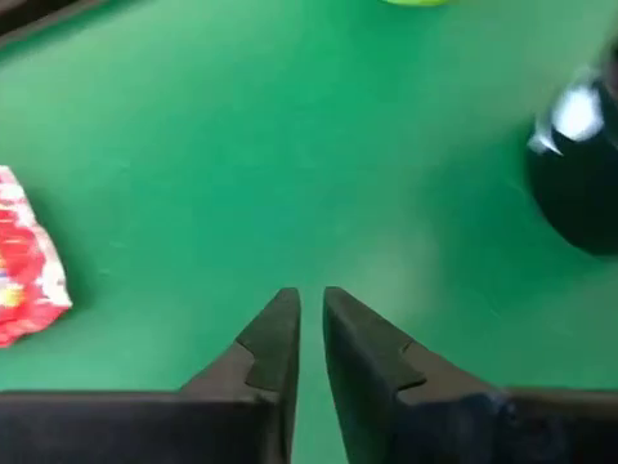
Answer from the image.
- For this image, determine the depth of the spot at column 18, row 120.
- 22.8cm.
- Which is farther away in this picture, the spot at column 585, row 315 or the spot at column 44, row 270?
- The spot at column 585, row 315.
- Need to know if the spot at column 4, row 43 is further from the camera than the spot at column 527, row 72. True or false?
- False.
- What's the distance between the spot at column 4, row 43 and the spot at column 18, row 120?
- 5.3cm.
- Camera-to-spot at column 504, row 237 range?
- 26.0cm.
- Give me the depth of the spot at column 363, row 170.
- 25.6cm.
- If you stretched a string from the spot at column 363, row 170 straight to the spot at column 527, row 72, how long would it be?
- 14.0cm.
